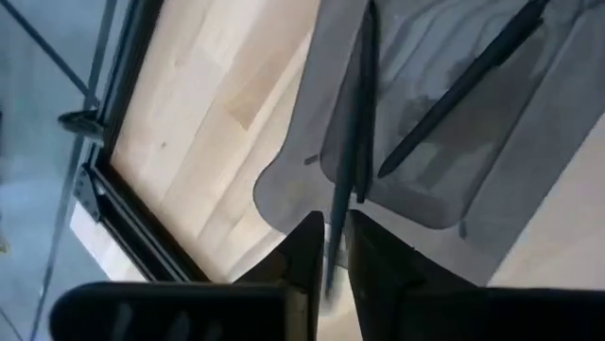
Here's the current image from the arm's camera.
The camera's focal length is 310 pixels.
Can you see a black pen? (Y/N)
Y

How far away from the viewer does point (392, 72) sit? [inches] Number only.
8.6

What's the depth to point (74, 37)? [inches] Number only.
69.1

